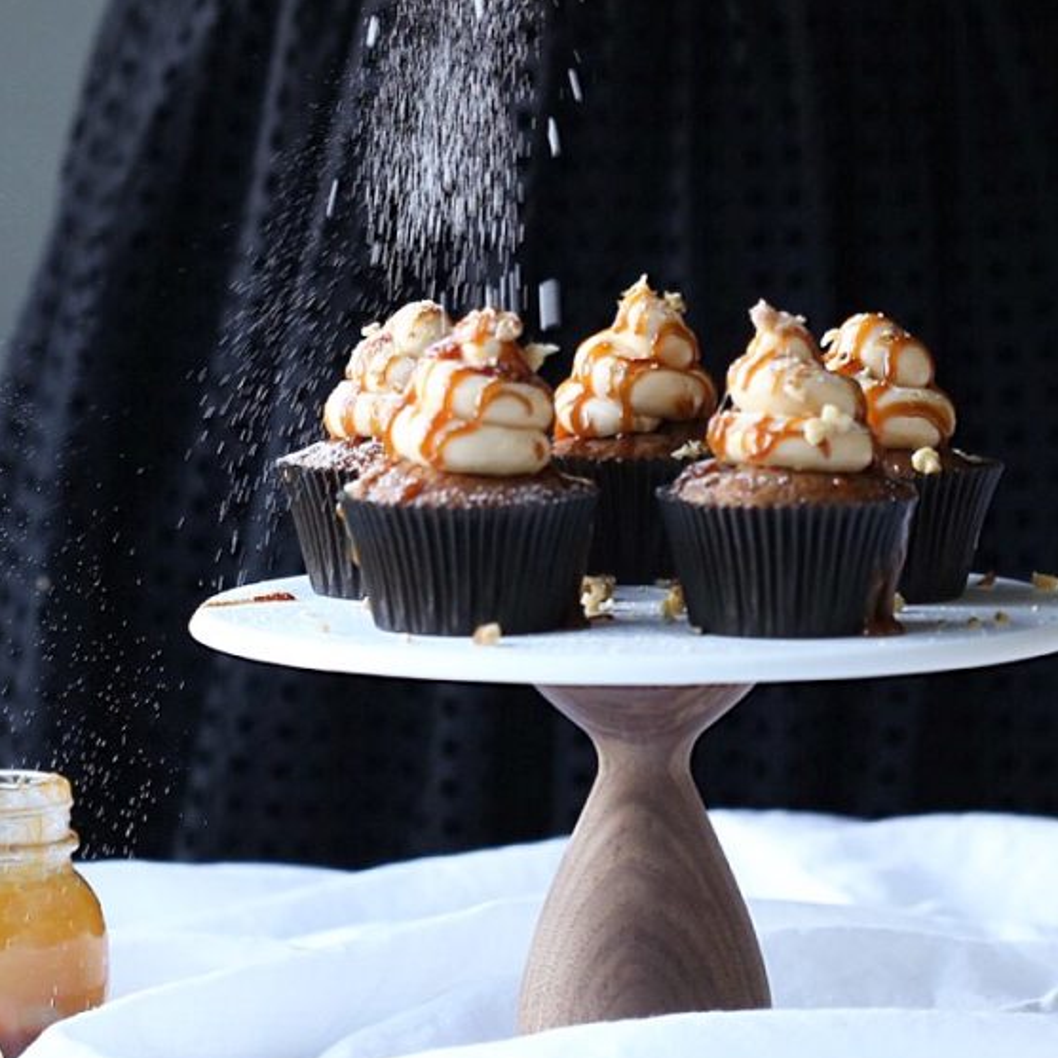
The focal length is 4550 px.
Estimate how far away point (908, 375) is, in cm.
140.5
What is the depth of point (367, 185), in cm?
164.2
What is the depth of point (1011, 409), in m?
1.745
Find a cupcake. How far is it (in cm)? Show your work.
Pixel: (789, 500)
Endpoints: (781, 312), (793, 635)
Apparent size = √((793 − 781)² + (635 − 312)²) = 323 px
True size ≈ 9.2 cm
Depth = focal length × true size ÷ apparent size = 4550 × 9.2 ÷ 323 = 129.6 cm
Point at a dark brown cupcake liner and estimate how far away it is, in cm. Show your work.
Pixel: (787, 565)
Endpoints: (673, 563), (901, 566)
Apparent size = √((901 − 673)² + (566 − 563)²) = 228 px
True size ≈ 6.4 cm
Depth = focal length × true size ÷ apparent size = 4550 × 6.4 ÷ 228 = 127.7 cm
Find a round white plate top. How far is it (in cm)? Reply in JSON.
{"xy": [641, 639], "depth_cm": 127.8}
